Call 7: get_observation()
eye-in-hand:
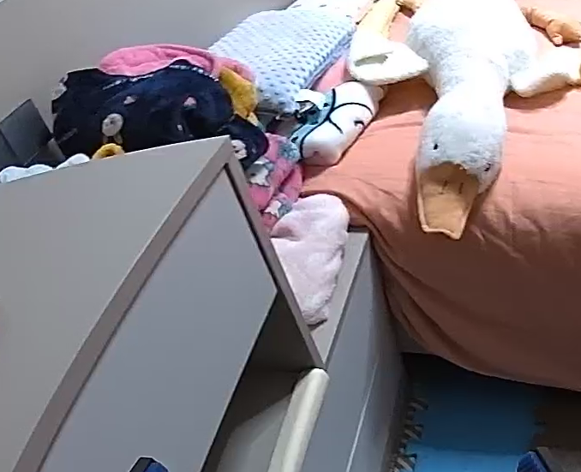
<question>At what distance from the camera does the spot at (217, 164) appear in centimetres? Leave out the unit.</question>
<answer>44.0</answer>
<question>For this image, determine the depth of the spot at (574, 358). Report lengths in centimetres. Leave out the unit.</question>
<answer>81.0</answer>
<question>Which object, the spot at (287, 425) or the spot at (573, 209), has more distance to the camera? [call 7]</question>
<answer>spot at (573, 209)</answer>
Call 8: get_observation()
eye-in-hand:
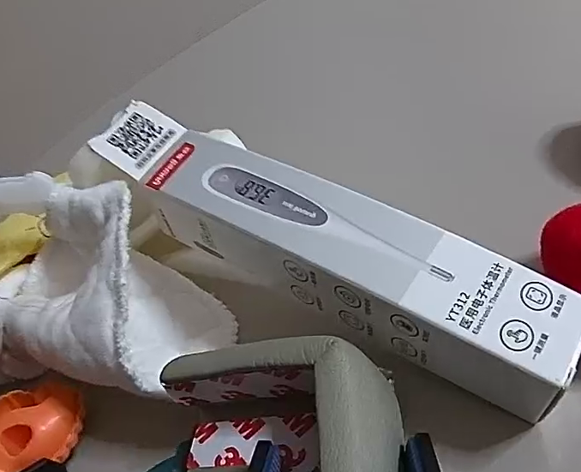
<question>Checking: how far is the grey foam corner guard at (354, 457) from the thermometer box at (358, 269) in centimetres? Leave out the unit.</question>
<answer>4.9</answer>
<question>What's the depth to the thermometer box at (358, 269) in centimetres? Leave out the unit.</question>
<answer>13.1</answer>
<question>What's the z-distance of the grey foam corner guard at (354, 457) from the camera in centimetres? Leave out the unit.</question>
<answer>10.0</answer>
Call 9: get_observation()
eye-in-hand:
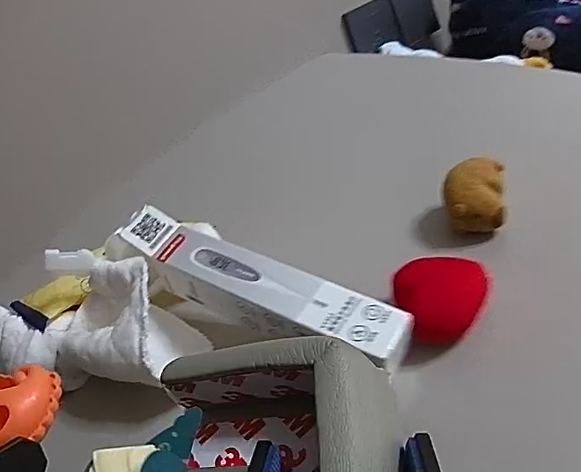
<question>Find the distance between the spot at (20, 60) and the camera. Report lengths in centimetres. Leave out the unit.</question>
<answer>43.8</answer>
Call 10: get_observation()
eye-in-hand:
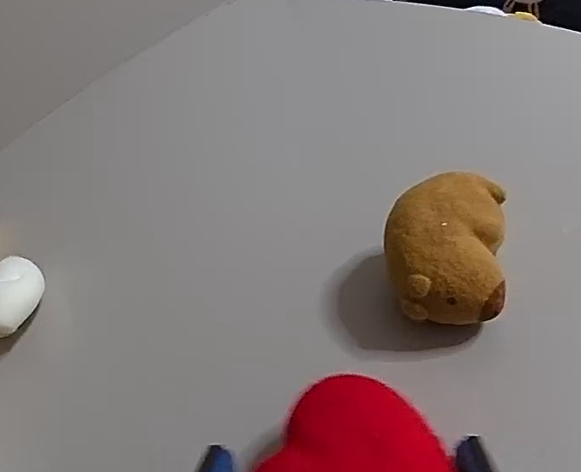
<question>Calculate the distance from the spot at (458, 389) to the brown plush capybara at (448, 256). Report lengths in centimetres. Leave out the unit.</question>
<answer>3.6</answer>
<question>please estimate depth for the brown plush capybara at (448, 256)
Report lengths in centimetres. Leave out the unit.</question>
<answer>13.6</answer>
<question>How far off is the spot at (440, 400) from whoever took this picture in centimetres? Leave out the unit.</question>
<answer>13.2</answer>
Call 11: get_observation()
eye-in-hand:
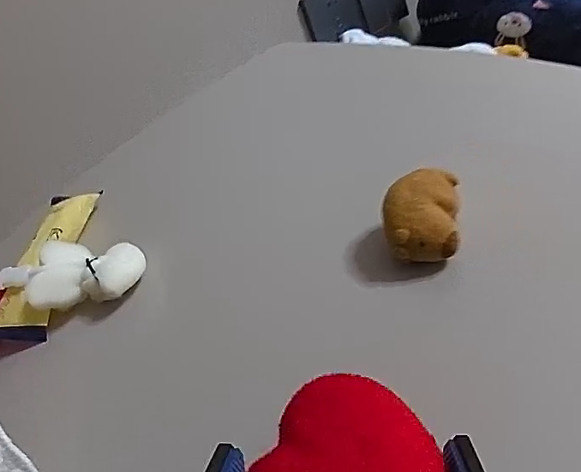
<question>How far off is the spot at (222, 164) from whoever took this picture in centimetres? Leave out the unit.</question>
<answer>38.9</answer>
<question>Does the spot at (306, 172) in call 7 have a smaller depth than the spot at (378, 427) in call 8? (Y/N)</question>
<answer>N</answer>
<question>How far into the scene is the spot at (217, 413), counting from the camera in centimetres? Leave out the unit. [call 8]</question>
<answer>14.1</answer>
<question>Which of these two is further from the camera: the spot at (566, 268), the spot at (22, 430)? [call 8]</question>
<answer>spot at (22, 430)</answer>
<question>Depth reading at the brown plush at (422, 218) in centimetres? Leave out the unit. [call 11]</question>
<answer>22.6</answer>
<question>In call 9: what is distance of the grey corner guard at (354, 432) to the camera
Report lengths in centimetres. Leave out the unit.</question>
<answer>10.3</answer>
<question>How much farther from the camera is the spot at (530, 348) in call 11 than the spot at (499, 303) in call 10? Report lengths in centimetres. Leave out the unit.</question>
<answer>4.7</answer>
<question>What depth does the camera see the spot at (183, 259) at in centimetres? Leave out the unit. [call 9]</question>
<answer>27.4</answer>
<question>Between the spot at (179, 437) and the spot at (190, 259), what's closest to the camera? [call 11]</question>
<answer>spot at (179, 437)</answer>
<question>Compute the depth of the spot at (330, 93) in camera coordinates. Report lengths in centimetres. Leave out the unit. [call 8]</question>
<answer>28.0</answer>
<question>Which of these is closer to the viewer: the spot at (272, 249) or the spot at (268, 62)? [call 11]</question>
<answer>spot at (272, 249)</answer>
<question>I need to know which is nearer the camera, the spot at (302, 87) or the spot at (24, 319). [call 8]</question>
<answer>spot at (24, 319)</answer>
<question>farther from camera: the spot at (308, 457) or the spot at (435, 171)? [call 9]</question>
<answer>spot at (435, 171)</answer>
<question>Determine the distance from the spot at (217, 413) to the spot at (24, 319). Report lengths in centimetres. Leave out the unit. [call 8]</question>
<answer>8.2</answer>
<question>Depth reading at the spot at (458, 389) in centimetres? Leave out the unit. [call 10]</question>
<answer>13.2</answer>
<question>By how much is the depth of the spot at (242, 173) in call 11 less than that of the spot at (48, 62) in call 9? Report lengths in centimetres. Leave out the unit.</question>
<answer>9.1</answer>
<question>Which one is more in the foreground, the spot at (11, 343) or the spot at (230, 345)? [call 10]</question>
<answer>spot at (230, 345)</answer>
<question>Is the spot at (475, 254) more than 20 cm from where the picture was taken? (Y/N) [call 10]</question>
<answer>N</answer>
